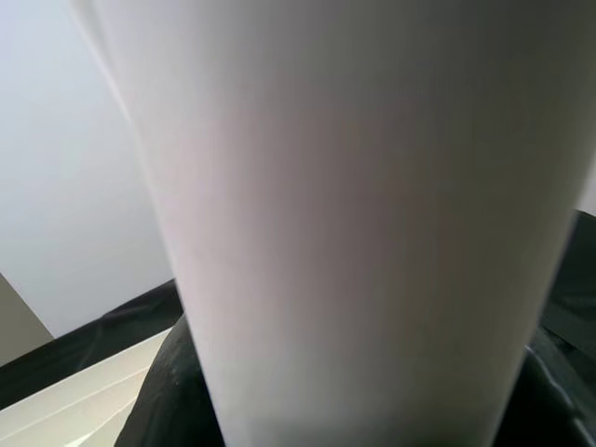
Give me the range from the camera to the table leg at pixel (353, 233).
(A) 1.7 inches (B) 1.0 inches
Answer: (A)
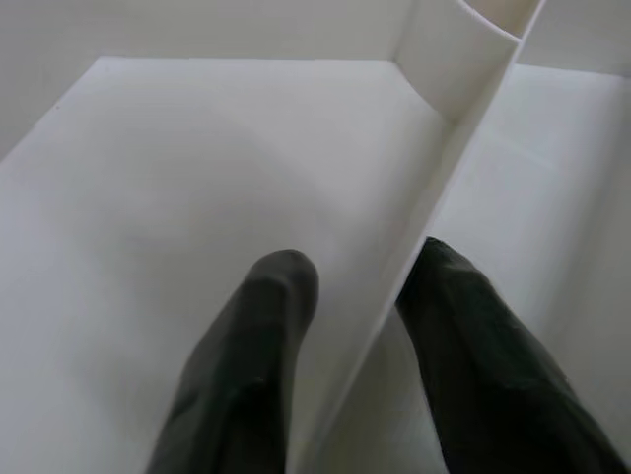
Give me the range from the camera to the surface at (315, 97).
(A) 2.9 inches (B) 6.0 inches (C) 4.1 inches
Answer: (B)
